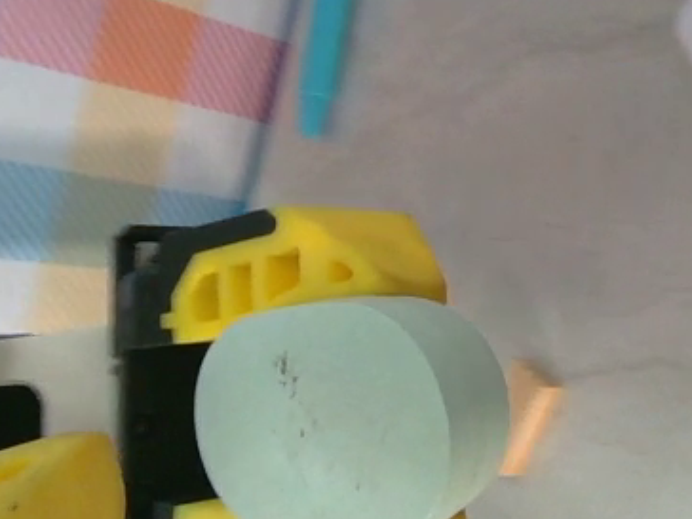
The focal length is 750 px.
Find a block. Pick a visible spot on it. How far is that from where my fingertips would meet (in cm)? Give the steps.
Where the fingertips would meet: at (438, 468), depth: about 9.3 cm
Block: at (535, 394), depth: about 40.3 cm
Forward = object depth - fingertip depth = 40.3 - 9.3 = 31.0 cm
Right of the fingertips: about 5.7 cm
Down from the fingertips: about 7.7 cm
Distance = sqrt(forward^2 + right^2 + down^2) = sqrt(31.0^2 + 5.7^2 + 7.7^2) = 32.4 cm
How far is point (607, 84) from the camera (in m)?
0.420
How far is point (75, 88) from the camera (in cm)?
67.2
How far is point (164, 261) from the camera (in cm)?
17.2
